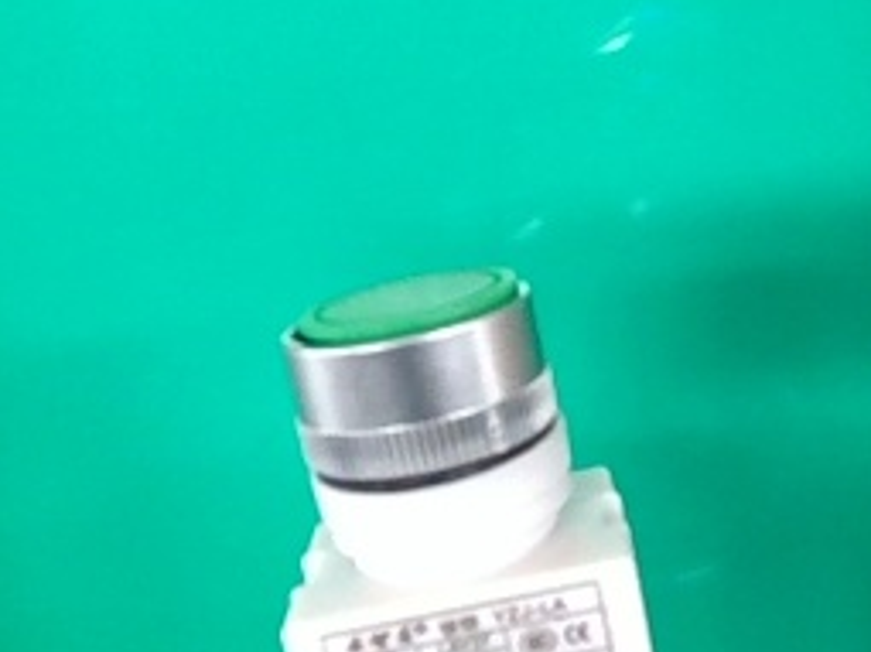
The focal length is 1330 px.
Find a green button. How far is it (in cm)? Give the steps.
Location: (418, 305)
Edge pixels: (297, 332), (518, 283)
Span in pixels = √((518 - 297)² + (332 - 283)²) = 226 px
Physical span ≈ 2.4 cm
Depth = focal length · physical span / span in pixels = 1330 · 2.4 / 226 = 14.1 cm
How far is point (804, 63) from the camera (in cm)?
22.2
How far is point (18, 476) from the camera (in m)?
0.250
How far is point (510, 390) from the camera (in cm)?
13.5
